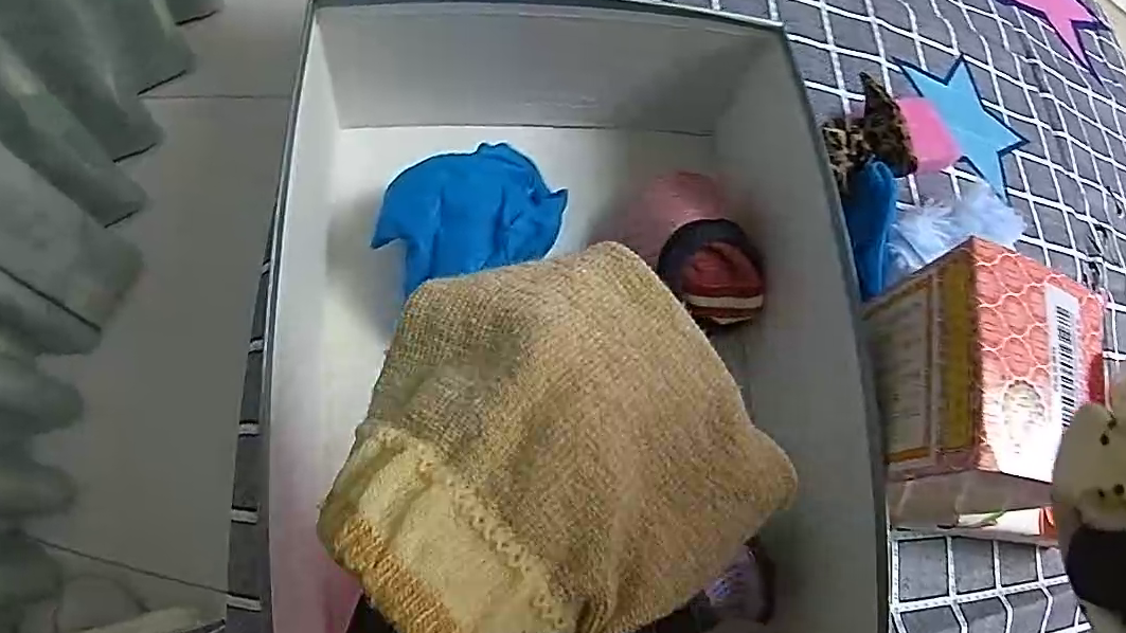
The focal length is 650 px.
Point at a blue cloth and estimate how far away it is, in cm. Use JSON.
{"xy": [468, 225], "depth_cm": 24.5}
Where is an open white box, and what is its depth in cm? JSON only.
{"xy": [526, 72], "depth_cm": 27.1}
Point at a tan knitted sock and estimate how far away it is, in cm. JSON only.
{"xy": [548, 474], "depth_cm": 8.2}
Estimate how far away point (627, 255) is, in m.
0.11
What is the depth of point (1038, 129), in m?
0.37
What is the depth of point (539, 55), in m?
0.26
